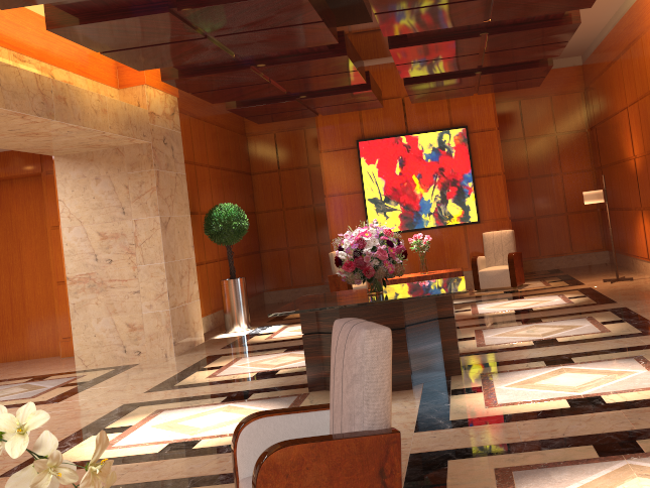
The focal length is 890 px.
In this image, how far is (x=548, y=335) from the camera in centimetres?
914

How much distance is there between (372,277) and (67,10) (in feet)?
11.0

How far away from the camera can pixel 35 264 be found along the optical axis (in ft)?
44.7

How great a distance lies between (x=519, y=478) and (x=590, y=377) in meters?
2.43

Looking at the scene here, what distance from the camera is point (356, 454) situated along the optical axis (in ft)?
11.2

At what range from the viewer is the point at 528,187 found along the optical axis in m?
17.6

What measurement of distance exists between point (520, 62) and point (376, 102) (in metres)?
2.68

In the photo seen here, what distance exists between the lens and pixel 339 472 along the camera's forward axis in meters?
3.39

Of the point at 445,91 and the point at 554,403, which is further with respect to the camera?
the point at 445,91

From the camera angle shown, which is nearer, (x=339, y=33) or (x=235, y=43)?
(x=235, y=43)

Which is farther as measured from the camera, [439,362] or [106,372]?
[106,372]

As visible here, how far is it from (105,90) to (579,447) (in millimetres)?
8052

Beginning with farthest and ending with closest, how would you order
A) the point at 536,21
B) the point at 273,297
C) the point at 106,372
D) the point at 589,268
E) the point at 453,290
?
1. the point at 273,297
2. the point at 589,268
3. the point at 106,372
4. the point at 536,21
5. the point at 453,290

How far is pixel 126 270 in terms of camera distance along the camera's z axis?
11665 mm

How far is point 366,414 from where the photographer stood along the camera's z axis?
3.52 m

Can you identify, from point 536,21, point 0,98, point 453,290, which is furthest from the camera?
point 536,21

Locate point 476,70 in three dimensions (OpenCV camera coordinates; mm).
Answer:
(2174, -2498, 12595)

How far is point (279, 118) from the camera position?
14827 millimetres

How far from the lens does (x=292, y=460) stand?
336 cm

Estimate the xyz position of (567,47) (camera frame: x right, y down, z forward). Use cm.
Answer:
(456, -367, 1629)

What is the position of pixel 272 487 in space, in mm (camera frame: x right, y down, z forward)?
(-185, 875, 3339)

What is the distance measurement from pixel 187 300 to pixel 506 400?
6781 mm

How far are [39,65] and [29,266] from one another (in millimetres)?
4922
